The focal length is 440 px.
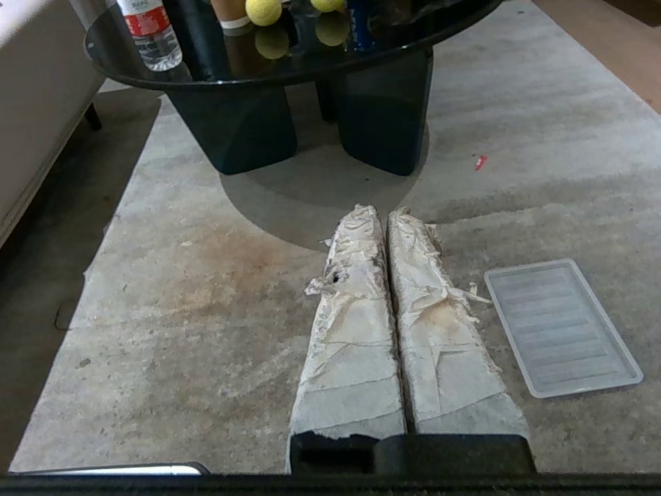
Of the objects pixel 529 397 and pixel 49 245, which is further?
pixel 49 245

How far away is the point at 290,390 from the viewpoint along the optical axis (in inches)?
31.61

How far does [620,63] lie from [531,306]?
1071 mm

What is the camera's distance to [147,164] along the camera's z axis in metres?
1.41

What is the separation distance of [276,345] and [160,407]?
23.4 centimetres

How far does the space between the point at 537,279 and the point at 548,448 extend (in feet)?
1.08

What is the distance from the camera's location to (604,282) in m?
0.85

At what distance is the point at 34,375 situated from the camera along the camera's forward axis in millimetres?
917

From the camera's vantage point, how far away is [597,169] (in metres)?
1.08

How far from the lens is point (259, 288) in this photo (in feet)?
3.20

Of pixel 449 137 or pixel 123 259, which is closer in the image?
pixel 123 259

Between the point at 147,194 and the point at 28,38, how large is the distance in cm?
47.9

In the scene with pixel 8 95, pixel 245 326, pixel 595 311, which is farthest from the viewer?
pixel 8 95

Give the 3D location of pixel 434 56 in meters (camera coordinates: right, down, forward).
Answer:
(0.378, -0.696, 1.615)

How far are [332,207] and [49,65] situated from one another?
0.87 metres

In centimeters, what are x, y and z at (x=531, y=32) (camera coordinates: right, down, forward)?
(74.9, -80.4, 164.3)

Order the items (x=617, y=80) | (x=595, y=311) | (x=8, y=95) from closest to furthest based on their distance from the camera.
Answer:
(x=595, y=311) < (x=8, y=95) < (x=617, y=80)

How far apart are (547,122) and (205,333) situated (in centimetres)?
106.5

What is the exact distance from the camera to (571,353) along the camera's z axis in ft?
2.49

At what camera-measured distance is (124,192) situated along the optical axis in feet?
4.32

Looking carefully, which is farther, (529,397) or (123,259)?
(123,259)

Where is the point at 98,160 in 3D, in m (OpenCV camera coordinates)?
(-0.753, -0.281, 1.465)

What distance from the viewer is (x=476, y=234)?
3.239 feet
